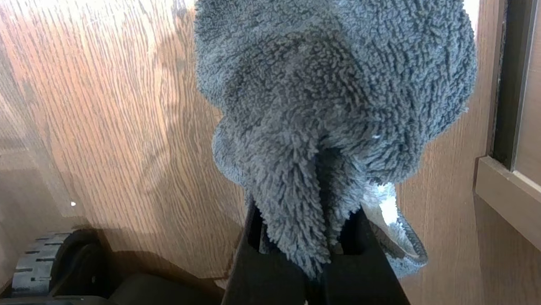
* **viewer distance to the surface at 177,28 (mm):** 422
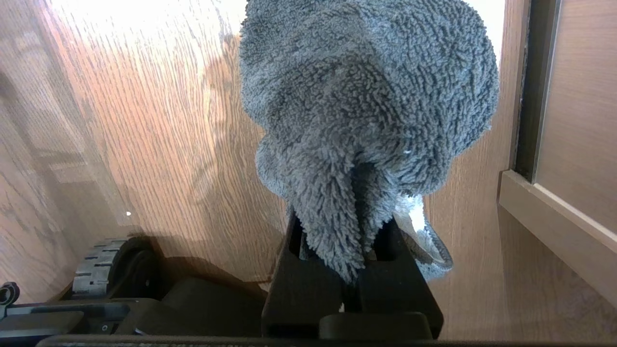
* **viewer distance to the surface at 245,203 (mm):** 510
